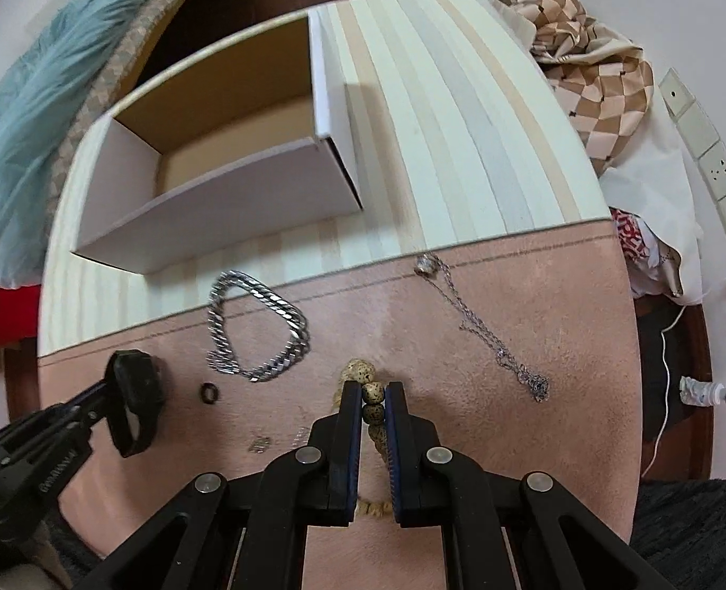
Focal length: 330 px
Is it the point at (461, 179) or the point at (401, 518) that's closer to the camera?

the point at (401, 518)

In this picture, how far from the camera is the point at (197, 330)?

19.1 cm

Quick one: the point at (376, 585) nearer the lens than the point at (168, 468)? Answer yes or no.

yes

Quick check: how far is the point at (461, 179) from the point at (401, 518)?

17.2 cm

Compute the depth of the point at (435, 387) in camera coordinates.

15.6 cm

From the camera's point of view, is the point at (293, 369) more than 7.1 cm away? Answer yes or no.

yes

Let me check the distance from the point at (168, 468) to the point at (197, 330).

10.5 cm

